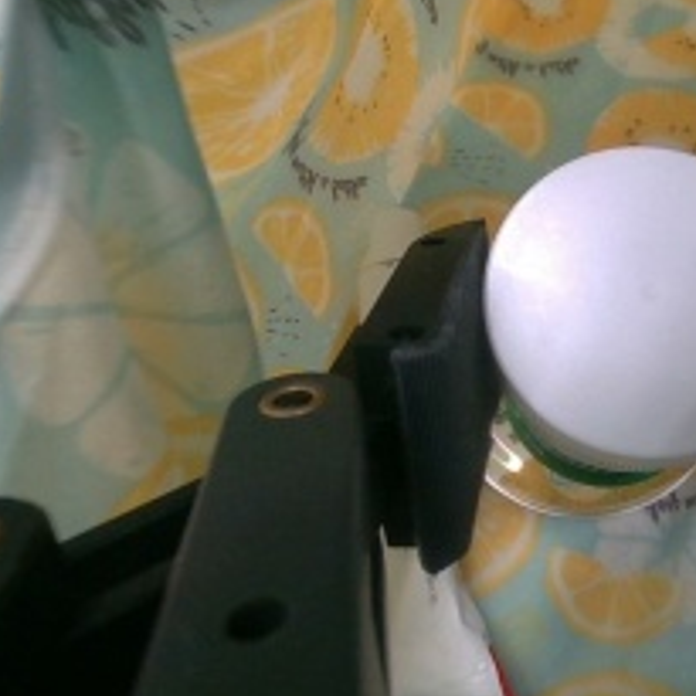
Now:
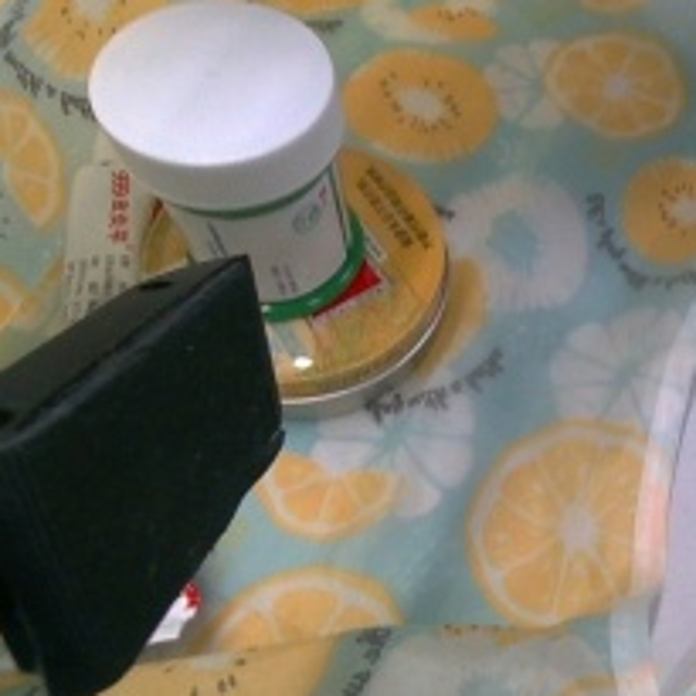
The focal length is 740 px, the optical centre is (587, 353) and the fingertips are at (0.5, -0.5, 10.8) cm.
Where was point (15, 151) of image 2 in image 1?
[295, 252]
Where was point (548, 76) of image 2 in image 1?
out of view
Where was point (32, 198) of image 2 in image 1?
[312, 292]
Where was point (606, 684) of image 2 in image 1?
out of view
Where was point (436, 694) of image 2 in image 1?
out of view
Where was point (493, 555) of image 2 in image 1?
out of view
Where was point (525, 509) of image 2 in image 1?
out of view
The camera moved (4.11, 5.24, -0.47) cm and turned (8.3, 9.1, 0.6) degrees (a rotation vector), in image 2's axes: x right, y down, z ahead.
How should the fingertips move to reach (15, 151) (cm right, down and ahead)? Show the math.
Match in image 1: (295, 252)
Lens distortion: small
Corrected for the turn = (295, 252) rotated by (-8.3, -9.1, -0.6) degrees = (152, 360)
Disparity in y = 360 - 151 = 209 px
Pixels from centre = 360 - 353 = 7 px
Depth = (focal length * move down - pixels from centre * move ahead) / disparity = (740 * 5.24 - 7 * (-0.47)) / 209 = (3877.6 - (-3.29)) / 209 = 3880.89 / 209 = 18.6 cm
Right of the camera ≈ -14.6 cm
Down from the camera ≈ -5.2 cm
From the fingertips = (right, down, depth) - fingertips = (-14.6, -5.2, 18.6) - (0.5, -0.5, 10.8) = (-15.1, -4.7, 7.8) cm
Would closing now pinch that exact spot? no
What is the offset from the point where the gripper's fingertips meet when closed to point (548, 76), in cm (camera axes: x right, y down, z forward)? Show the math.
Match in image 1: out of view, so can't triangulate
Depth ≈ 24.8 cm
Right of the camera = (x - centre x) * depth / focal length = (548 - 587) * 24.8 / 740 = -1.3 cm
Down from the camera = (y - centre y) * depth / focal length = (76 - 353) * 24.8 / 740 = -9.3 cm
From the fingertips = (right, down, depth) - fingertips = (-1.3, -9.3, 24.8) - (0.5, -0.5, 10.8) = (-1.8, -8.8, 14.0) cm
Would closing now pinch that exact spot? no
